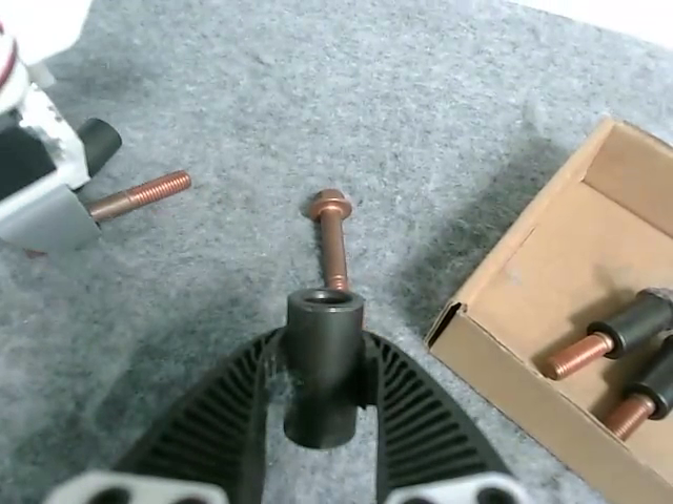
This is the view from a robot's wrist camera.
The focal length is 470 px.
the spot at [580, 168] camera range (inches) ... 9.2
the spot at [354, 98] depth estimate (inches) ... 11.1
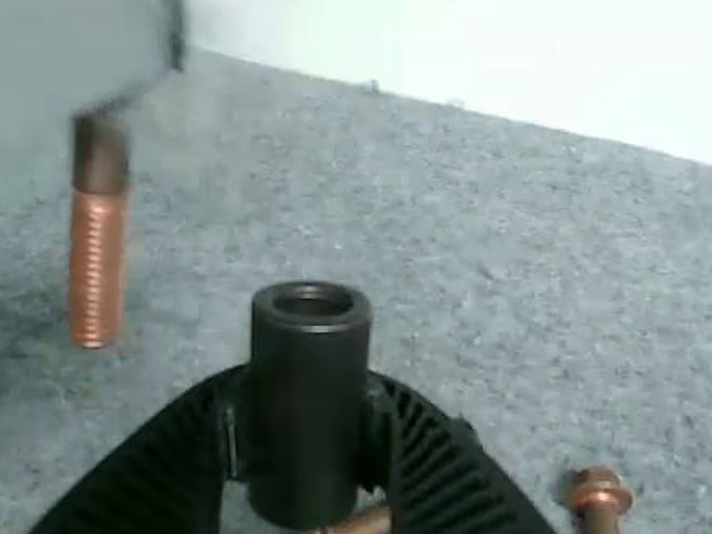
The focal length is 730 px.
the spot at [707, 438] camera range (inches) ... 10.4
the spot at [659, 237] depth estimate (inches) ... 14.3
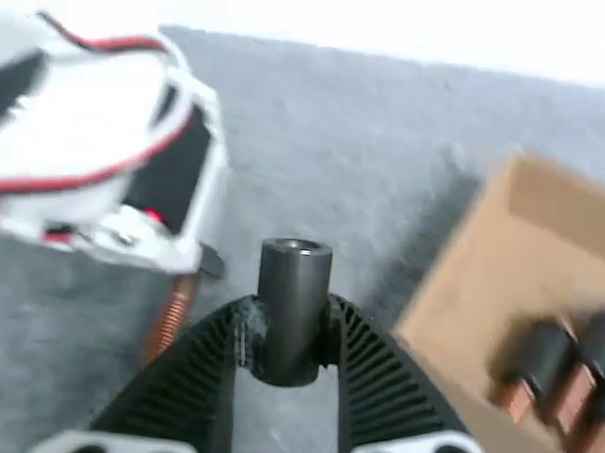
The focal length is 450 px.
the spot at [558, 157] camera range (inches) ... 12.7
the spot at [236, 211] depth estimate (inches) ... 10.5
